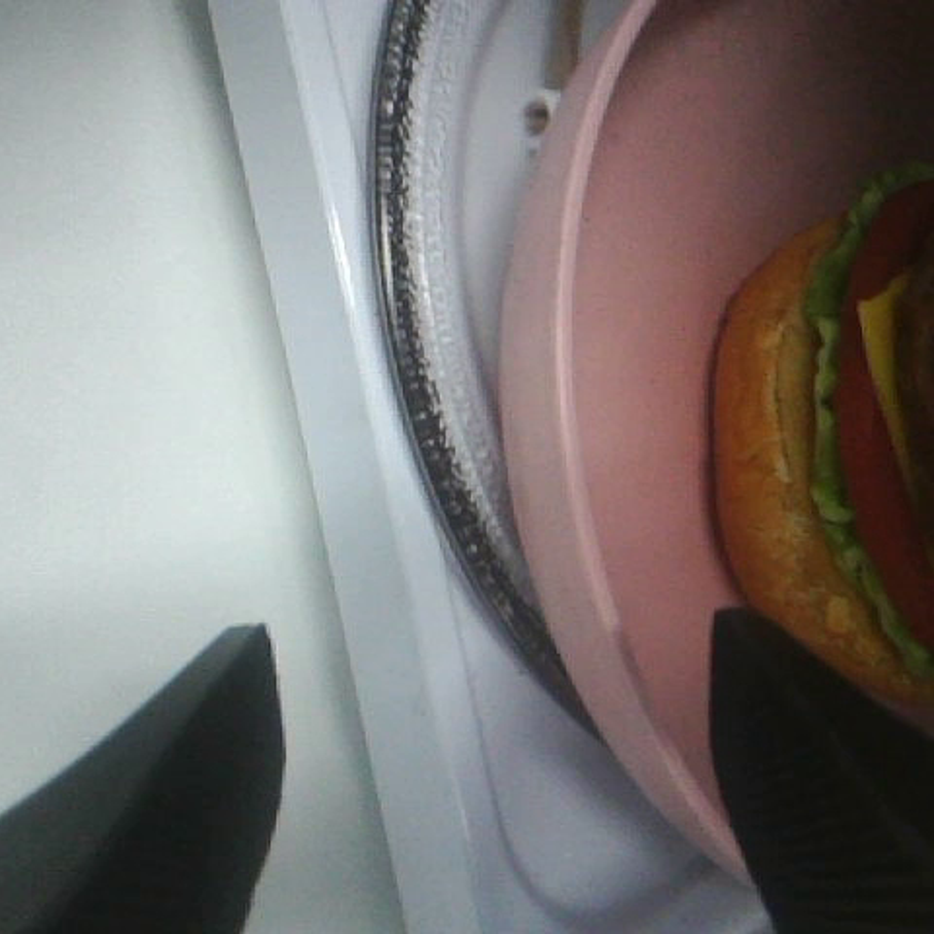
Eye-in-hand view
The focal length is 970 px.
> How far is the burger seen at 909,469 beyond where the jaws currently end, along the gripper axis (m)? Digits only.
0.062
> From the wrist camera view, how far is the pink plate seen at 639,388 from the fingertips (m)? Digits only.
0.095
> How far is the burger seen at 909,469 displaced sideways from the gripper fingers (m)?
0.079 to the right
